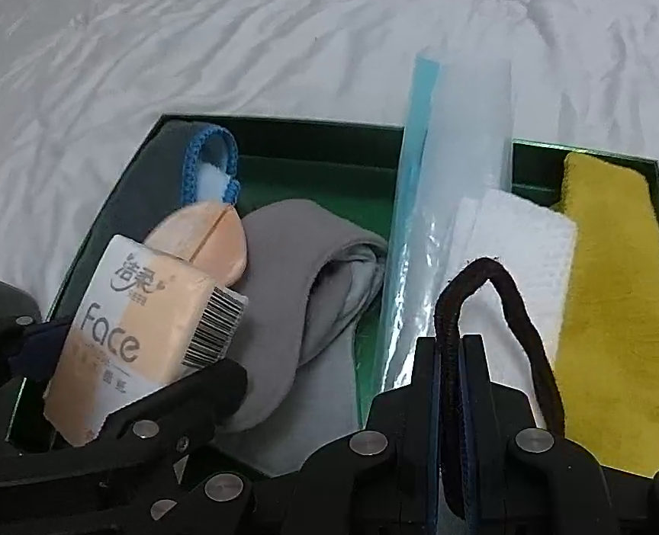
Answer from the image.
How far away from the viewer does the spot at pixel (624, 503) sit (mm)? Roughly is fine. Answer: It's about 58 millimetres away.
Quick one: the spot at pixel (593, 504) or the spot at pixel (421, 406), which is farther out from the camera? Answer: Farther: the spot at pixel (421, 406)
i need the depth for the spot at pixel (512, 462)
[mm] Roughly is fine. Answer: It's 70 millimetres away.
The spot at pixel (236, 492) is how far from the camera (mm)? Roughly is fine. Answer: Approximately 70 millimetres.
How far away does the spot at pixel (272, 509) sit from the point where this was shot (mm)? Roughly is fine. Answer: Maybe 71 millimetres.
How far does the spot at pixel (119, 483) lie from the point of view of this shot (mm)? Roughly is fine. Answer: The spot at pixel (119, 483) sits about 103 millimetres away.
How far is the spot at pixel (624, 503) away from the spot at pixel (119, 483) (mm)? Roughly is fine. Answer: The distance is about 111 millimetres.
